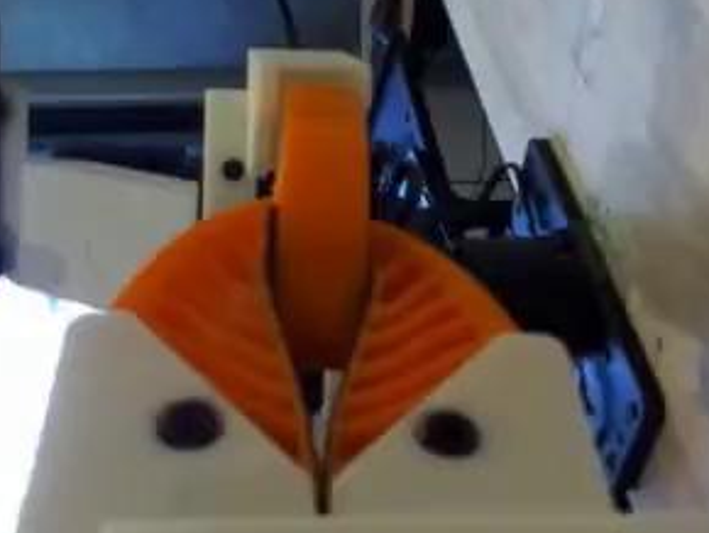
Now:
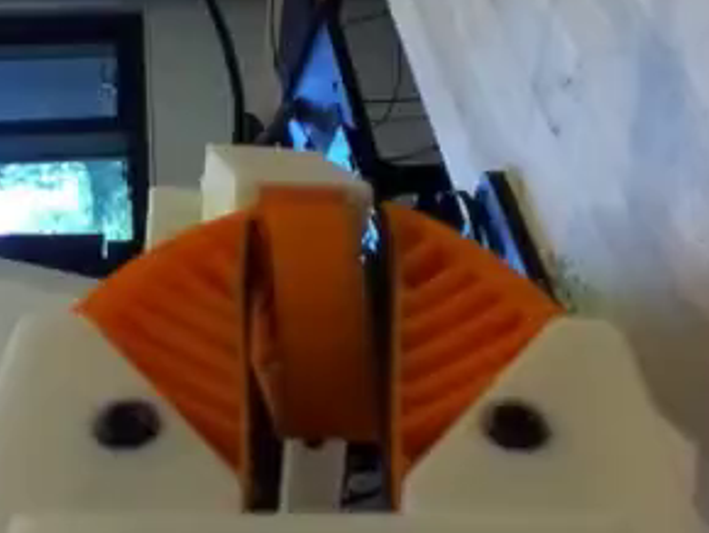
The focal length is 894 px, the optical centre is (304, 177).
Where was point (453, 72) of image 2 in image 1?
[506, 64]
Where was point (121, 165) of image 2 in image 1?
hidden
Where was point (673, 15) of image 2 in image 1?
out of view
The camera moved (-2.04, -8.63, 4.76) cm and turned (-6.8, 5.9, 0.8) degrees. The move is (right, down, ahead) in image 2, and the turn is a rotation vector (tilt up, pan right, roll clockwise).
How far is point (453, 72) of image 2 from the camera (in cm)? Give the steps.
Same point in image 1: (506, 64)
Lens distortion: small
With the camera's turn undone = (506, 64) rotated by (6.8, -5.9, -0.8) degrees = (412, -45)
Shift in y = -45 - 72 = -117 px
Pixels from centre = -45 - 177 = -222 px
Depth = (focal length · move down - pixels from centre · move ahead) / shift = (894 · (-8.63) - (-222) · 4.76) / (-117) = (-7715.22 - (-1056.72)) / (-117) = -6658.5 / (-117) = 56.9 cm
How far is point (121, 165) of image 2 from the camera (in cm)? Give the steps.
Same point in image 1: hidden, so can't triangulate
Estimated depth ≈ 319.8 cm
